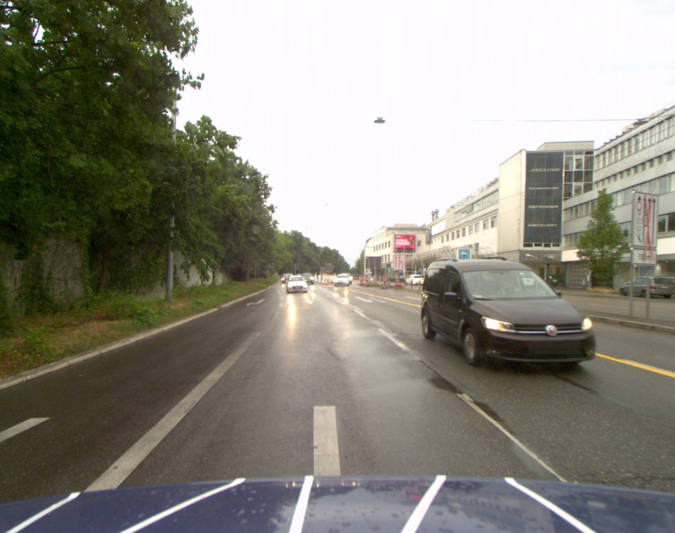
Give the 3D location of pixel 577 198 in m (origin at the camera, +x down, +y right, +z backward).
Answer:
(-8.56, 30.40, -52.80)

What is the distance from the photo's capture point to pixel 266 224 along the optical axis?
35404mm

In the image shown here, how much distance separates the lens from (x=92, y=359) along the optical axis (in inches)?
307

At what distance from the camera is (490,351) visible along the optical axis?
6064 mm

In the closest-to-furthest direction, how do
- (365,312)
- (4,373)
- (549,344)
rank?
(549,344)
(4,373)
(365,312)

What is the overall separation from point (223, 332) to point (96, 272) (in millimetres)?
8972

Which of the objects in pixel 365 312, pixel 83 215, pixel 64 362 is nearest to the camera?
pixel 64 362

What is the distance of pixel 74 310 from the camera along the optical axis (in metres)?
12.6

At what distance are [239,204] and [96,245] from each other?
1292cm

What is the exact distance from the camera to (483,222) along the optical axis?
73.0m

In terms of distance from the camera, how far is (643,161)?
152 feet

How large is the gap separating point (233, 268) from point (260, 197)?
27.3 feet

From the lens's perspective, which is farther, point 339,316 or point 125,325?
point 339,316

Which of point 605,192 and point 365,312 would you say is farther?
point 605,192

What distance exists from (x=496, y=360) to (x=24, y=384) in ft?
25.1

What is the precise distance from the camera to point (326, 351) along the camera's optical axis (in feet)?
27.6

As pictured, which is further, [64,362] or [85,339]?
[85,339]

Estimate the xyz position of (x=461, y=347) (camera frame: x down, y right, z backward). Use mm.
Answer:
(1387, 2076, -6766)

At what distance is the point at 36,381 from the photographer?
20.5 ft

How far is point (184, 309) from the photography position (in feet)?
52.6

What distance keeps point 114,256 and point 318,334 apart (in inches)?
474

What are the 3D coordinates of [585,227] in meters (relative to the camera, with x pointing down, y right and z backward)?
(-4.69, 30.21, -50.74)

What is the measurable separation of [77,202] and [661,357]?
12254 mm
